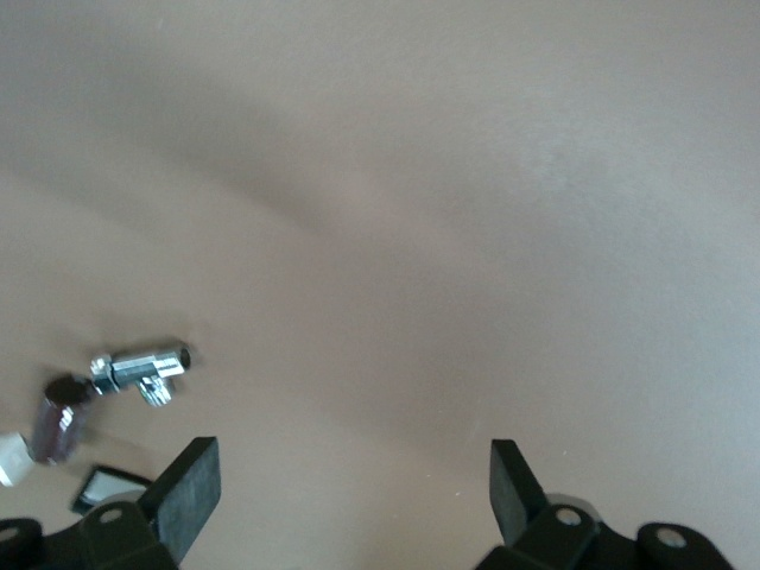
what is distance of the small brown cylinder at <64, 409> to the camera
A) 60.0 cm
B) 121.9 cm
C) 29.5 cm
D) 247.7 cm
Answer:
C)
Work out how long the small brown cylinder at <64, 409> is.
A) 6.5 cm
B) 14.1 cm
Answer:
A)
